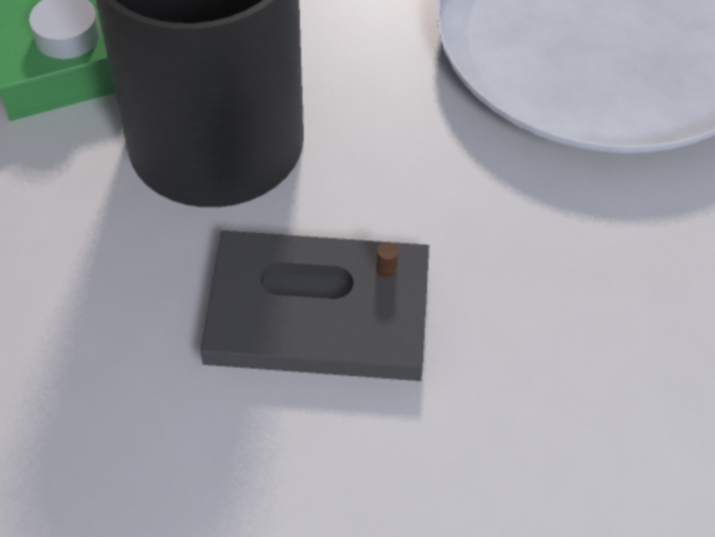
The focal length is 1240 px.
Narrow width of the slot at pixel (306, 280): 0.7 inches
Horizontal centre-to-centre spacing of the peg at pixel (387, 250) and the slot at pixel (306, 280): 1.4 inches
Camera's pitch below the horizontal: 55°
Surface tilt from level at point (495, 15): 0°
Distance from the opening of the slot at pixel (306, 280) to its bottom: 0.3 inches
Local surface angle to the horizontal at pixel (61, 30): 0°
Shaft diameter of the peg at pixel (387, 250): 0.3 inches
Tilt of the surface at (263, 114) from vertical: 0°
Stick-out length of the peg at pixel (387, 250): 0.6 inches
